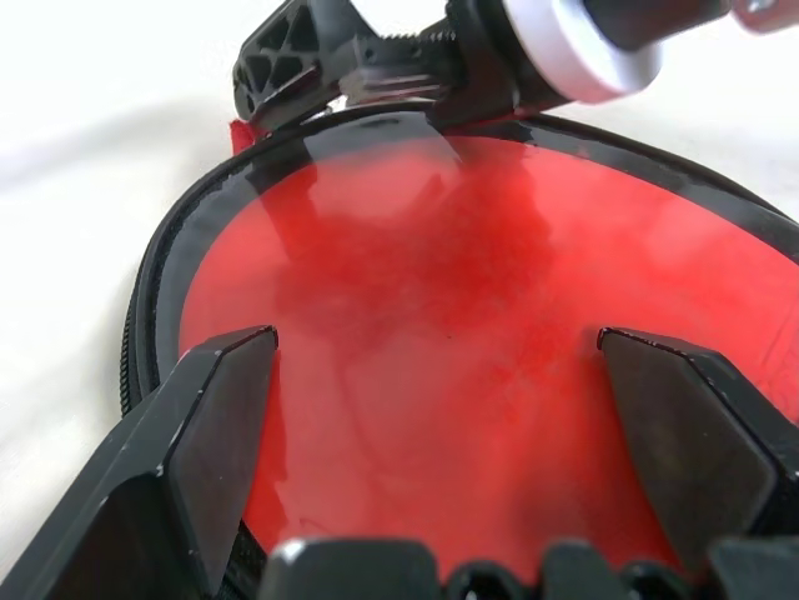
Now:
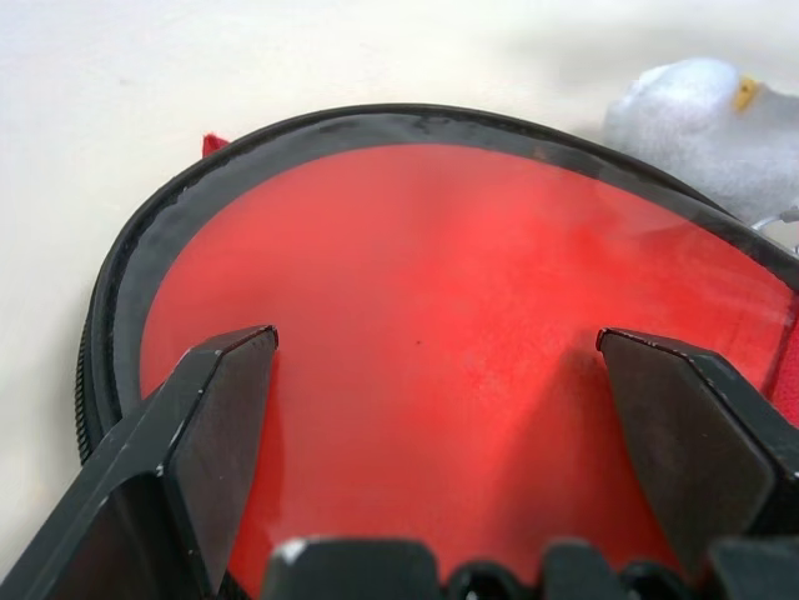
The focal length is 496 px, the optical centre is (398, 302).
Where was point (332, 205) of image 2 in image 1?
[368, 196]
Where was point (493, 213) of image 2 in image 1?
[530, 211]
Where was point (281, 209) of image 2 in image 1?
[318, 198]
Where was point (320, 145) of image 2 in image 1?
[359, 135]
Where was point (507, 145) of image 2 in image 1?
[549, 141]
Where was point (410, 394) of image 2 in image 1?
[432, 390]
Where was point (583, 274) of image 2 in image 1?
[618, 279]
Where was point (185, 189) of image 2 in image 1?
[230, 176]
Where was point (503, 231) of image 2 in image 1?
[539, 231]
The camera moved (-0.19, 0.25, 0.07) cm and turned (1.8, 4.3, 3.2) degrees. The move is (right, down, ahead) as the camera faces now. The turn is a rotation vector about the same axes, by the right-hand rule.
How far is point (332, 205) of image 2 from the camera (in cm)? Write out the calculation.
In image 1: (368, 196)
Lens distortion: small
Corrected for the turn = (368, 196) rotated by (-1.8, -4.3, -3.2) degrees = (325, 214)
Disparity in y = 214 - 205 = 9 px, too small to triangulate
Depth ≈ 13.9 cm
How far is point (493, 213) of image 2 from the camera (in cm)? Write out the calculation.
In image 1: (530, 211)
Lens distortion: small
Corrected for the turn = (530, 211) rotated by (-1.8, -4.3, -3.2) degrees = (486, 222)
Disparity in y = 222 - 213 = 9 px, too small to triangulate
Depth ≈ 14.1 cm
